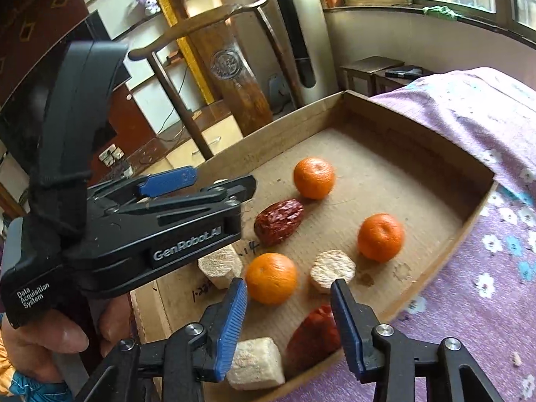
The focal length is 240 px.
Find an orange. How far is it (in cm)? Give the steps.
Pixel: (272, 274)
Edge pixels: (271, 252), (271, 304)
Apparent size = 304 - 252 = 52 px
Physical size ≈ 3.5 cm
Distance = focal length × physical size / apparent size = 240 × 3.5 / 52 = 16.2 cm
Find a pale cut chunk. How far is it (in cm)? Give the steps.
Pixel: (332, 265)
Edge pixels: (311, 280), (350, 259)
Apparent size = √((350 - 311)² + (280 - 259)²) = 44 px
Physical size ≈ 3.1 cm
Distance = focal length × physical size / apparent size = 240 × 3.1 / 44 = 16.9 cm
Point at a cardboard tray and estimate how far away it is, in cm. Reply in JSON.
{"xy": [394, 166], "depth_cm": 21.4}
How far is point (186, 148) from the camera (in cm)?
147.6
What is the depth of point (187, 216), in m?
0.102
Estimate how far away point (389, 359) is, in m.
0.060
